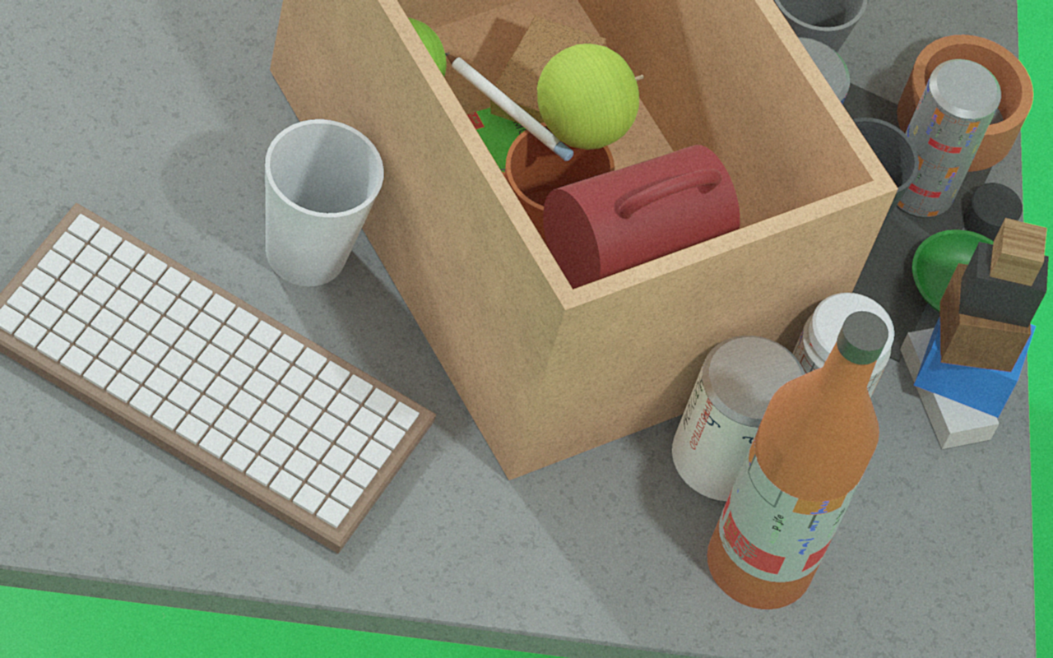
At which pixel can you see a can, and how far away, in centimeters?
(729, 410), 255.8 centimeters

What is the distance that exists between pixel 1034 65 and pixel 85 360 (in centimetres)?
174.5

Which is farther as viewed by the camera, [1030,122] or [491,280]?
[1030,122]

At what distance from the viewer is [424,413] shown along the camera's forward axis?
8.620ft

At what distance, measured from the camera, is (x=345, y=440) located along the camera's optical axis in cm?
260.1

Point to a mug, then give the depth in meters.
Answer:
(639, 214), 2.544 meters

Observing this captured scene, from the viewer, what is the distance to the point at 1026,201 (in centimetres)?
398.4

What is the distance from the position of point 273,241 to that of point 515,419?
224 mm

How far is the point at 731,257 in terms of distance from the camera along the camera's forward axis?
2.500 meters

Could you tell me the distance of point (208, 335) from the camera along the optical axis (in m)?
2.628

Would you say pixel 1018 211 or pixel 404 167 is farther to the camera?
pixel 1018 211

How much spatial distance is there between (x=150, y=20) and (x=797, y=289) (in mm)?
542

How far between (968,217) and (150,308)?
2.031ft

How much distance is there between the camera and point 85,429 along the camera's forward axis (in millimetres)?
2590

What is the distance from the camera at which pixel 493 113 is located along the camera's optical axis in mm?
2751

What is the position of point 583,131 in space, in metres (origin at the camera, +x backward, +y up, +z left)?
(-2.583, 0.136, -0.039)

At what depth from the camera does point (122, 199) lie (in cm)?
269.8

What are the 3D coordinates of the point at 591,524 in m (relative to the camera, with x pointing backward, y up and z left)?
(-2.618, -0.136, -0.046)
